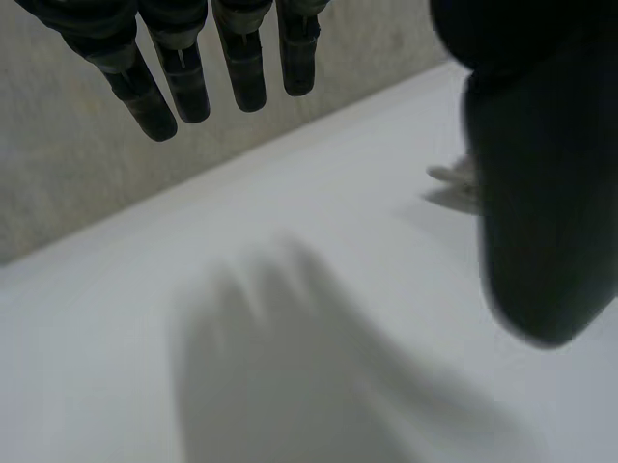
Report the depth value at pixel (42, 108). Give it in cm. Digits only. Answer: 50.4
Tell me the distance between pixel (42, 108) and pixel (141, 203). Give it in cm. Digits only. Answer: 17.5
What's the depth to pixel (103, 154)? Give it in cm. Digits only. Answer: 54.8
